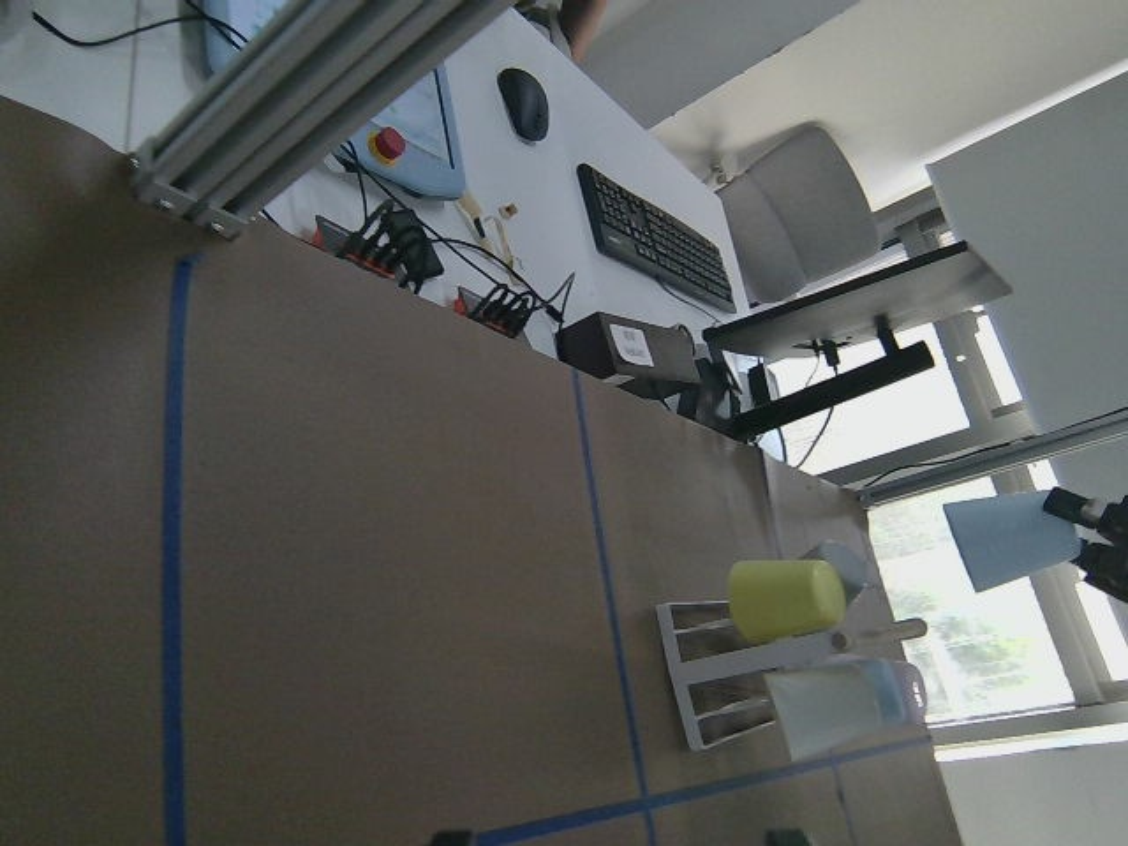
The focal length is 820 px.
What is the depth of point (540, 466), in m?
0.718
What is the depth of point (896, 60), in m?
2.190
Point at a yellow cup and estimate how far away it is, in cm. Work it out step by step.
Location: (778, 598)
Opposite edges: (730, 602), (845, 602)
Span in pixels = 845 - 730 = 115 px
Physical span ~ 10.0 cm
Distance from the camera = focal length * physical span / span in pixels = 820 * 10.0 / 115 = 71.3 cm
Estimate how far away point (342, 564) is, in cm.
51.7
